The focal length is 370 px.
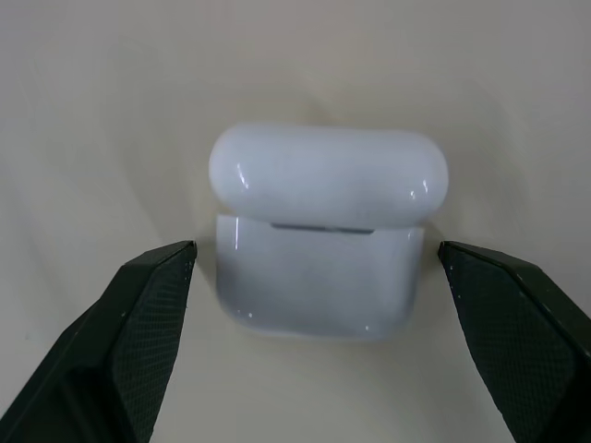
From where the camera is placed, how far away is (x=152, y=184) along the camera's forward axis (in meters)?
0.100

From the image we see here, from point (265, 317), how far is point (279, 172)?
0.037m

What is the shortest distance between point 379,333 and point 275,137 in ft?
0.176

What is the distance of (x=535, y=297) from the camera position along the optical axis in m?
0.065

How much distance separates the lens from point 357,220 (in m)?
0.079

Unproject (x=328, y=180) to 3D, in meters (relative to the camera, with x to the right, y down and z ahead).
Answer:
(0.007, -0.009, 0.073)

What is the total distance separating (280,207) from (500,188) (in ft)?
0.202

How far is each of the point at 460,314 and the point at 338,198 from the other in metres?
0.042

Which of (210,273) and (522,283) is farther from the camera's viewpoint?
(210,273)

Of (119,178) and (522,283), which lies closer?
(522,283)

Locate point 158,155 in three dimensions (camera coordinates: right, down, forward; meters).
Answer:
(-0.037, -0.018, 0.099)

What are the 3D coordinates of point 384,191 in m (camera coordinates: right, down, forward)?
(0.018, -0.006, 0.074)

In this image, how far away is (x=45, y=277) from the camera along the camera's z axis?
10.9 cm

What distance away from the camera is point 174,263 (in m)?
0.084

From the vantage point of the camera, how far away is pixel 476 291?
8.0 cm

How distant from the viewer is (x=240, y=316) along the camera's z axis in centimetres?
9.1

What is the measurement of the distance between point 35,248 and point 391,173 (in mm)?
104

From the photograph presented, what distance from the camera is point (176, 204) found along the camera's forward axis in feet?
0.329

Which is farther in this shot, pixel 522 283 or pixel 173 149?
pixel 173 149

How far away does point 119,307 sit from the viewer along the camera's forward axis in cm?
6.3

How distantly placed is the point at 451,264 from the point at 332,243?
0.034 m
